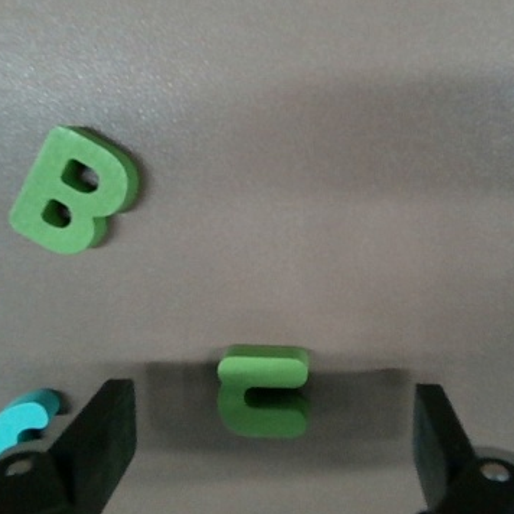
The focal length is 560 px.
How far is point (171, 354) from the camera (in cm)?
15.8
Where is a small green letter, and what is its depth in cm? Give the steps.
Pixel: (62, 210)
Edges: (50, 249), (104, 140)
Span in the image = √((104 − 50)² + (249 − 140)²) = 122 px
True span ≈ 3.2 cm
Depth = focal length × true span ÷ span in the image = 560 × 3.2 ÷ 122 = 14.7 cm
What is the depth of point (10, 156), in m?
0.150
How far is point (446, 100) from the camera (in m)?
0.146
